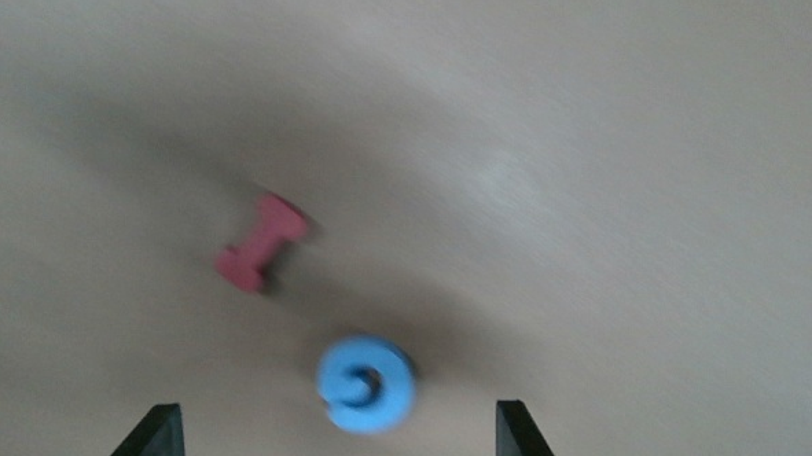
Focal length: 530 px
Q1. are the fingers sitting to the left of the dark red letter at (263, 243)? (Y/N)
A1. N

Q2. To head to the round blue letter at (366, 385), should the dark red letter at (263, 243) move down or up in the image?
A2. Down

